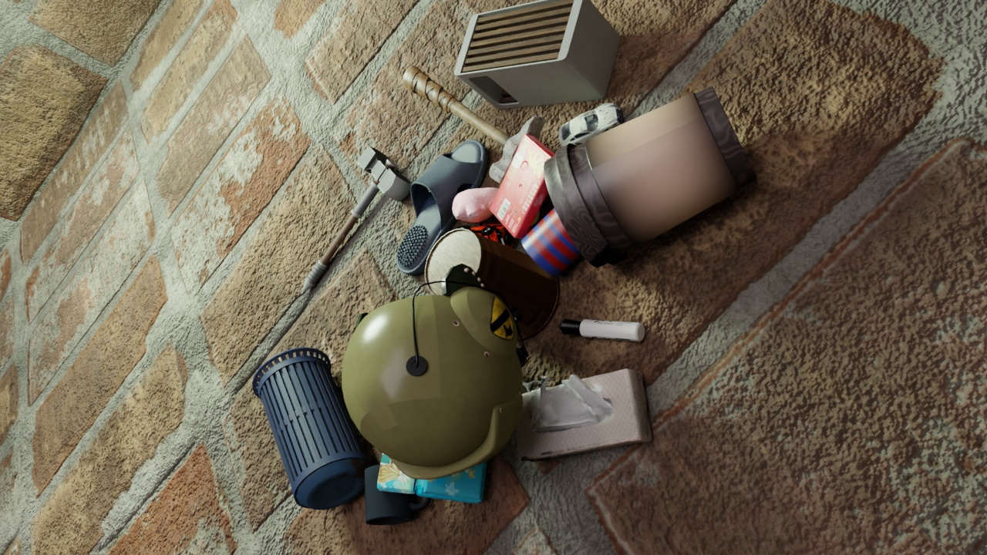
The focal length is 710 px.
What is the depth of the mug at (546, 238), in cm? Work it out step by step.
Edge pixels: (535, 225), (573, 264)
Actual span across the view ≈ 8.0 cm
Apparent span = √((573 - 535)² + (264 - 225)²) = 54 px
Depth = focal length · actual span / apparent span = 710 · 8.0 / 54 = 105.2 cm
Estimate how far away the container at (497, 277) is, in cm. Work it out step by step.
Edge pixels: (431, 249), (555, 311)
Actual span across the view ≈ 19.9 cm
Apparent span = √((555 - 431)² + (311 - 249)²) = 139 px
Depth = focal length · actual span / apparent span = 710 · 19.9 / 139 = 101.6 cm
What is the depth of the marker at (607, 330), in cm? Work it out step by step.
Edge pixels: (559, 327), (645, 332)
Actual span across the view ≈ 11.7 cm
Apparent span = √((645 - 559)² + (332 - 327)²) = 86 px
Depth = focal length · actual span / apparent span = 710 · 11.7 / 86 = 96.6 cm
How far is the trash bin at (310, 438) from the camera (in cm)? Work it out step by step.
Edge pixels: (282, 351), (341, 505)
Actual span across the view ≈ 27.4 cm
Apparent span = √((341 - 282)² + (505 - 351)²) = 165 px
Depth = focal length · actual span / apparent span = 710 · 27.4 / 165 = 117.9 cm
